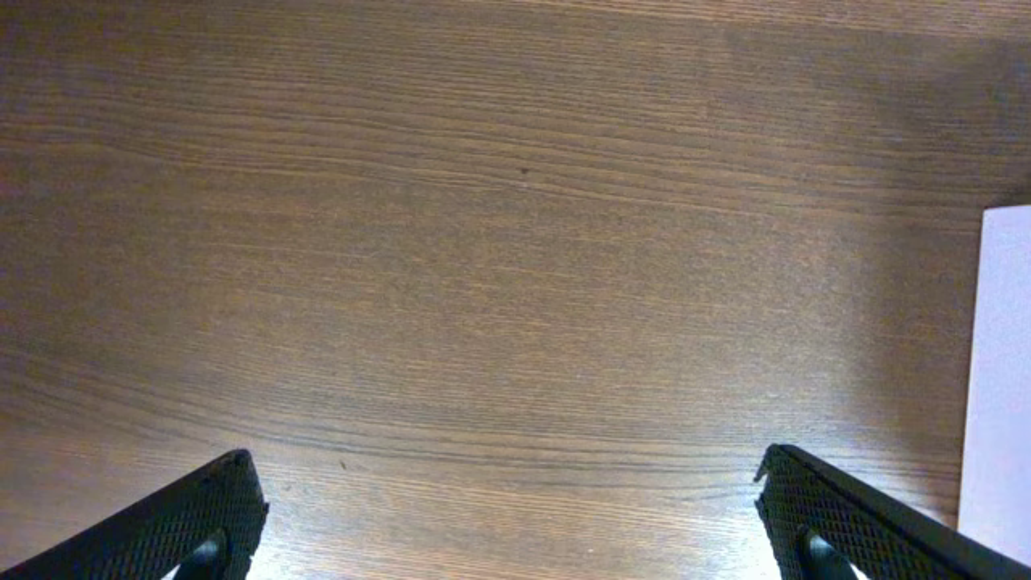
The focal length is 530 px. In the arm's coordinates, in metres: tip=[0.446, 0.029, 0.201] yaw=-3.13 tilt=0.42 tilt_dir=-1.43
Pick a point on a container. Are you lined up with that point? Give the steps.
Container: pixel (1004, 371)
Where the gripper would land: (535, 334)
Gap right in the picture ≈ 0.264 m
Gap up in the picture ≈ -0.016 m
Picture right, in the arm's axes = (cos(yaw), sin(yaw)) = (cos(-3.13), sin(-3.13)) = (-1.000, -0.012)
Picture up, in the arm's axes = (-sin(yaw), cos(yaw)) = (0.012, -1.000)
Move = gap right · picture right + gap up · picture up = 0.264 · (-1.000, -0.012) + (-0.016) · (0.012, -1.000) = (-0.264, 0.013) m
Target = tip + move = (0.446, 0.029) + (-0.264, 0.013) = (0.182, 0.042) m
Length of the move = √((-0.264)² + 0.013²) = 0.264 m
Lined up (within 0.02 m)? 0.264 ≥ 0.02, so no
